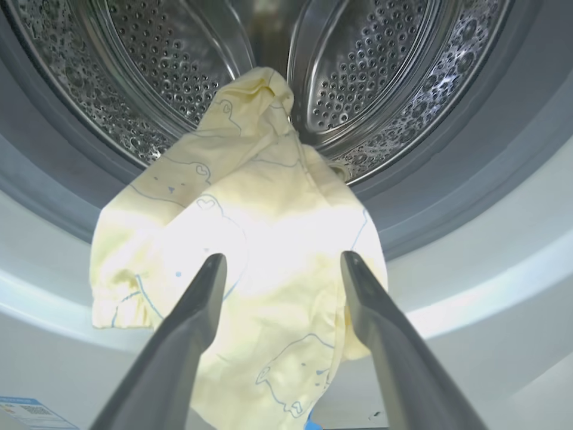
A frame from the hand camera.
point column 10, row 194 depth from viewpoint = 137 mm
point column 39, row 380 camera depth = 223 mm
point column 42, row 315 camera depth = 173 mm
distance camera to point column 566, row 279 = 147 mm
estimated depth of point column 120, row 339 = 190 mm
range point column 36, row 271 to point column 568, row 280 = 296 mm
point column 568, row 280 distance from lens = 146 mm
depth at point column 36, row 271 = 165 mm
